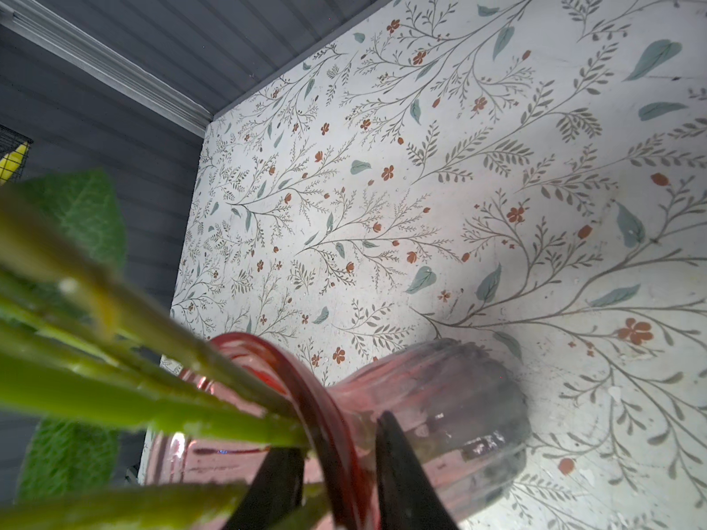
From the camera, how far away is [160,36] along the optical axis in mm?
521

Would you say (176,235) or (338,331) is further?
(176,235)

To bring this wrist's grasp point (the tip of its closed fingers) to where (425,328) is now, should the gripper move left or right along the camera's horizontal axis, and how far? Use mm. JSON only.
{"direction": "right", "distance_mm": 71}

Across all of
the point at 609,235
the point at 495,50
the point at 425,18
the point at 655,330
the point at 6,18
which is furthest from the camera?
the point at 6,18

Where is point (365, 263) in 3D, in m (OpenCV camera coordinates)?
(0.012, -0.002, 0.336)

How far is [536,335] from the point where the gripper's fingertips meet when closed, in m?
0.195

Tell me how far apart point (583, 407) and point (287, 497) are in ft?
0.734

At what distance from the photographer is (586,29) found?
24.8 centimetres

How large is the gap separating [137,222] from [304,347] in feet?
1.656

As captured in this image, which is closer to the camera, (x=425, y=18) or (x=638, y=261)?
(x=638, y=261)

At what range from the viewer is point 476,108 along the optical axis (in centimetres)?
29.3

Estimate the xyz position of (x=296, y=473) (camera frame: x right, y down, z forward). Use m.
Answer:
(-0.014, 0.047, 0.072)

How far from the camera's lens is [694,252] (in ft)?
0.626

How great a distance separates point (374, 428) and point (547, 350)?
183 millimetres

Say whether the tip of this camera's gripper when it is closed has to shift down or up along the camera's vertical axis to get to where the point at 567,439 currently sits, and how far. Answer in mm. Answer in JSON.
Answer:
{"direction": "down", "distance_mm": 61}

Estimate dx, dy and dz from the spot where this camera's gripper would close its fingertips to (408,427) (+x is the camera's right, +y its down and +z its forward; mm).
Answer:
(37, 42, 84)

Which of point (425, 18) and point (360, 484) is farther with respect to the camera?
point (425, 18)

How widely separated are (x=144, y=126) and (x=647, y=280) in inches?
32.81

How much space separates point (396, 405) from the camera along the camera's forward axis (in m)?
0.184

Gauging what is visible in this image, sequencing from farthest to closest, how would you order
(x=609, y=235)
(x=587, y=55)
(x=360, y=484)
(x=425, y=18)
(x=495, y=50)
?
(x=425, y=18) → (x=495, y=50) → (x=587, y=55) → (x=609, y=235) → (x=360, y=484)

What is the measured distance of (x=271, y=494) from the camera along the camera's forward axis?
0.211 feet

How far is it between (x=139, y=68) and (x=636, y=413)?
87.7 cm

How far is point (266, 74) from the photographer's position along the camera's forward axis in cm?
59.2

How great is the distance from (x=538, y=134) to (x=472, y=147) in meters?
0.053

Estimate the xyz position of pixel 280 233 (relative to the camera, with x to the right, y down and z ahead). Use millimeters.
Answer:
(-110, -44, 437)

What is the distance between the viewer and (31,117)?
1.594 ft

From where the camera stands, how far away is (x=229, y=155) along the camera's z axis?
583mm
